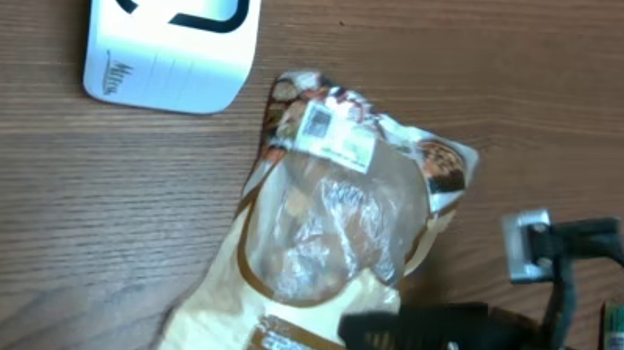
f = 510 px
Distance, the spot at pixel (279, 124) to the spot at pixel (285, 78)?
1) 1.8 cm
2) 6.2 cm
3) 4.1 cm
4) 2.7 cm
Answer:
3
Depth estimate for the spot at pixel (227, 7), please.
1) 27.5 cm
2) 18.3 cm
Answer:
1
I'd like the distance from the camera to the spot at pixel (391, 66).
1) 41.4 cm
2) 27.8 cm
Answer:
1
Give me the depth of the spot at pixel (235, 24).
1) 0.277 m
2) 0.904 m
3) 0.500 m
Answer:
1
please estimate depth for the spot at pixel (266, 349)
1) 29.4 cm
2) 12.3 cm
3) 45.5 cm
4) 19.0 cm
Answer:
1
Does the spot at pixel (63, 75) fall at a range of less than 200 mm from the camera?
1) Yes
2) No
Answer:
2
